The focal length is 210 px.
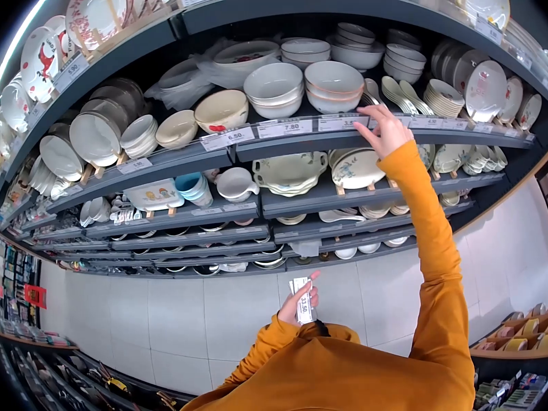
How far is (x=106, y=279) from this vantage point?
1.564 metres

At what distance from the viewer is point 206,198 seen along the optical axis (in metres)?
0.622

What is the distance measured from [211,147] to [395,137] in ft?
1.088

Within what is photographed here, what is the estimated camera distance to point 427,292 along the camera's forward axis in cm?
27.9

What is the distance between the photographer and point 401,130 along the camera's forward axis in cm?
27.9

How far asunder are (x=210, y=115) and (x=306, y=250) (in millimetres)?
860

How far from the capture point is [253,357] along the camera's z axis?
37.7cm

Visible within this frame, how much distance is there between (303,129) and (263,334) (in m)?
0.431

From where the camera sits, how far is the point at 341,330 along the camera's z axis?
0.536 meters

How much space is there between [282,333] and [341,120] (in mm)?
442

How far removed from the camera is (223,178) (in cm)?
66.1

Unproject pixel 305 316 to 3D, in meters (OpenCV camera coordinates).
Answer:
(0.068, 0.247, 0.417)

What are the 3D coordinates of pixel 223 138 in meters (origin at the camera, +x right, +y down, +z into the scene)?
(-0.095, -0.125, 0.374)

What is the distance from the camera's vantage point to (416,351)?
0.227 m

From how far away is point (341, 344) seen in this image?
0.360m

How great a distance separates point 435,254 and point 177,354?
1852 mm

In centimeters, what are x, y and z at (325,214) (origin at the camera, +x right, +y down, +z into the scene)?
(22.3, 4.1, 90.0)

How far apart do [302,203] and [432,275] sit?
1.425 feet
